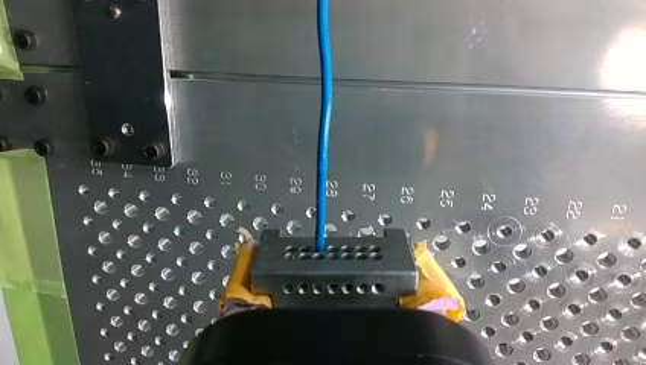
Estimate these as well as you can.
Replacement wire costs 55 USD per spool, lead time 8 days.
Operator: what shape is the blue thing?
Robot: It's long, thin and slightly bent, like a wire.
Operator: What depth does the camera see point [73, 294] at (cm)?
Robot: 30.4 cm
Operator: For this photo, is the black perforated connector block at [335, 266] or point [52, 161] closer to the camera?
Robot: the black perforated connector block at [335, 266]
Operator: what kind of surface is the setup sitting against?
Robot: metal plate with numbered holes
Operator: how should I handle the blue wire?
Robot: gently, no yanking or sharp kinks
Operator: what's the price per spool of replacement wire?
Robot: Replacement wire is 55 USD per spool.
